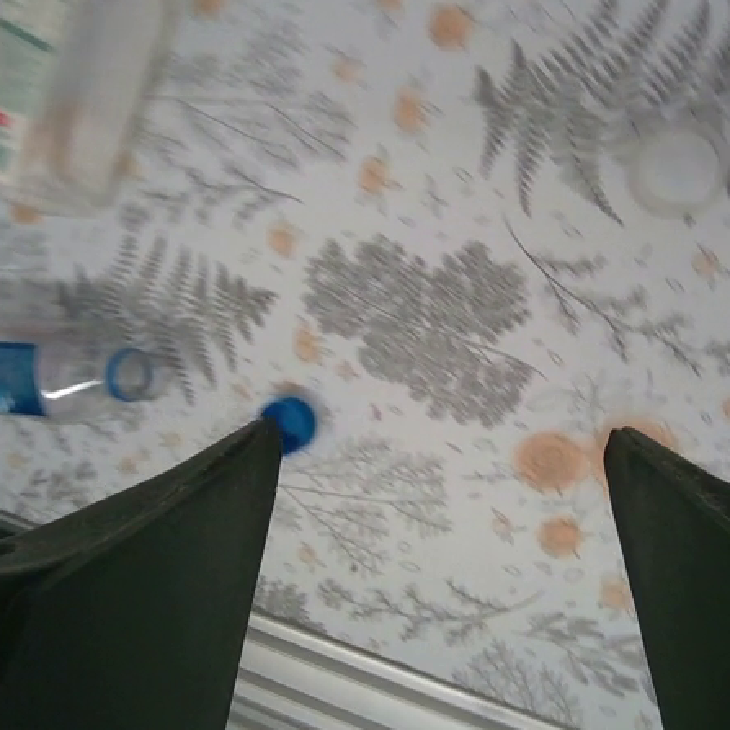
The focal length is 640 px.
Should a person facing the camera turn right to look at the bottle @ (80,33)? yes
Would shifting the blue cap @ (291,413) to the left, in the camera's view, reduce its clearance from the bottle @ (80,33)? yes
